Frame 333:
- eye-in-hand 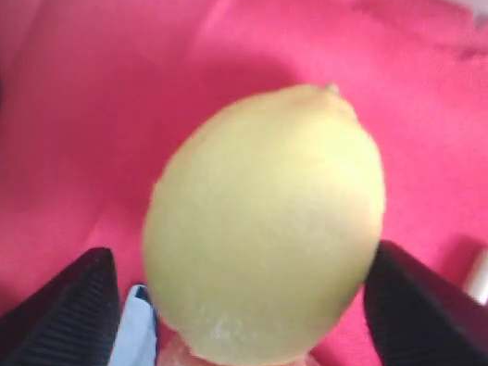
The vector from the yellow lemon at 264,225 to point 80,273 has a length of 1.6 in.
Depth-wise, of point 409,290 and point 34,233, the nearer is point 409,290.
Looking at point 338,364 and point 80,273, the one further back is point 338,364.
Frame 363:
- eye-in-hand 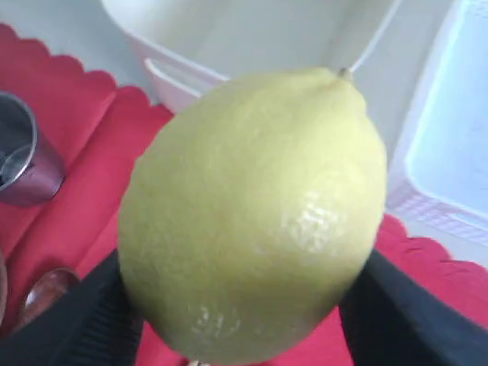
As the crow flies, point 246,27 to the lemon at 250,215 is 14.5 in.
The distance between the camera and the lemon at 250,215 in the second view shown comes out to 3.4 in.
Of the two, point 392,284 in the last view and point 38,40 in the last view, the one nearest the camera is point 392,284 in the last view.
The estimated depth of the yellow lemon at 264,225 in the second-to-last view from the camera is 3.9 in.
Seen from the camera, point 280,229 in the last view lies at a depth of 3.4 in.
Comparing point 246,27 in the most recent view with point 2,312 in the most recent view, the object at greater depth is point 246,27 in the most recent view.
